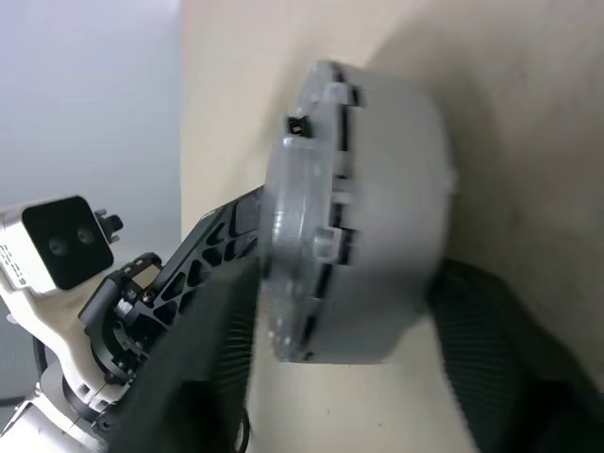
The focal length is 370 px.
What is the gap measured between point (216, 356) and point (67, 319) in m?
0.128

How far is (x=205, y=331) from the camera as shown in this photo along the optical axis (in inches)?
2.66

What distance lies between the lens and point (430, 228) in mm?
81

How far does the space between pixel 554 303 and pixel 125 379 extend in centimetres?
16.2

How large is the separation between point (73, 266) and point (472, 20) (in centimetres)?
17.5

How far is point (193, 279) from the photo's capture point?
156 mm

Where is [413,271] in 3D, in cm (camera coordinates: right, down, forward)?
(2.6, 1.0, 8.2)

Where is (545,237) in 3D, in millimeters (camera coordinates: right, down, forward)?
(57, 2, 84)

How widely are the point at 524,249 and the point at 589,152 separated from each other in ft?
0.081

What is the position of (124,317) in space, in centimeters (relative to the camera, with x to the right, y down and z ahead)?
(-7.4, 3.9, 15.8)

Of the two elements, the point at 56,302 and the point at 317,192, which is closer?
the point at 317,192

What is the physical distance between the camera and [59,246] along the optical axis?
0.161 meters

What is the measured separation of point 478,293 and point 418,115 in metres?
0.043

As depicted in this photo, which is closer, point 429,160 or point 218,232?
point 429,160

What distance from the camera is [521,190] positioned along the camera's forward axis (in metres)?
0.089

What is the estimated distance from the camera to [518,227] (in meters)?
0.088

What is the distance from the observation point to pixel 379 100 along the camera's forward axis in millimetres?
86

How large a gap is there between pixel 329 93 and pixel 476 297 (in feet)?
0.177

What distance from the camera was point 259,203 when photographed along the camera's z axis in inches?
5.64

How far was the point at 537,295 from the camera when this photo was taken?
0.083 m
